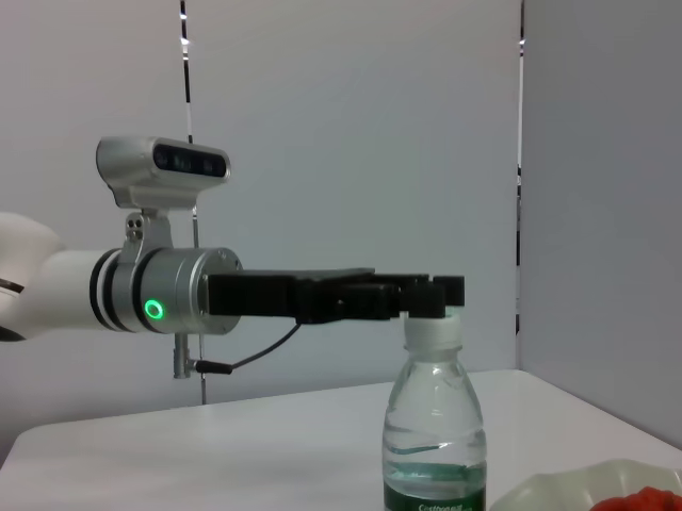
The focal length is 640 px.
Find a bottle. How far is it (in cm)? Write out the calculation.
Position in the image: (434, 437)
Endpoints: (390, 397), (476, 397)
Size in the image = 476 - 390 = 86 px
Actual size ≈ 4.9 cm
Distance = focal length * actual size / size in the image = 640 * 4.9 / 86 = 36.5 cm
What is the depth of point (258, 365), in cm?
76.9
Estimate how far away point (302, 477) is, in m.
0.558
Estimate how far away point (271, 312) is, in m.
0.362
